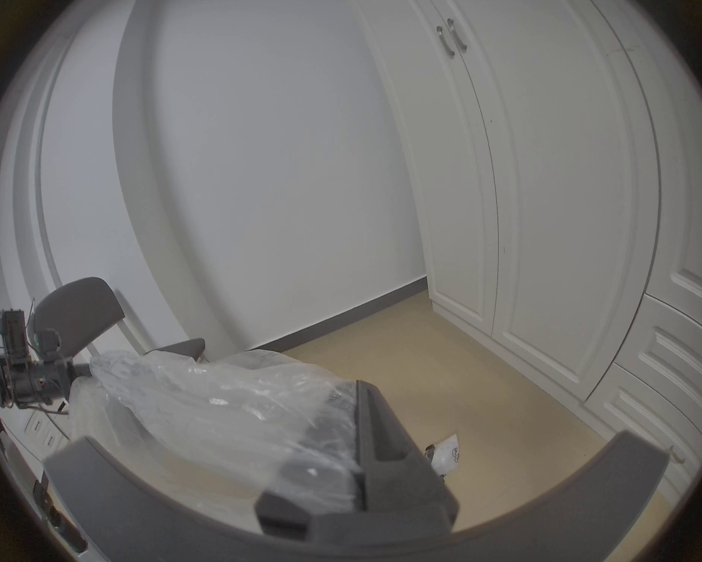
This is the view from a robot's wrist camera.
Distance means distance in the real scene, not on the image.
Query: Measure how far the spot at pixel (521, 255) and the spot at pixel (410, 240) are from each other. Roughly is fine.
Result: 68 cm
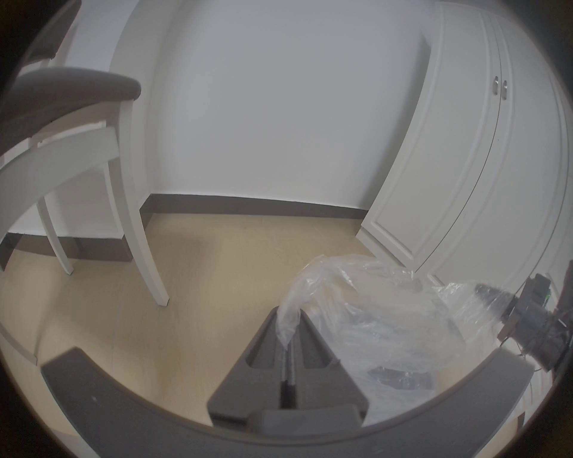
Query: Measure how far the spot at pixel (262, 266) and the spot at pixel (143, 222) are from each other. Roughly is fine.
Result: 48 cm
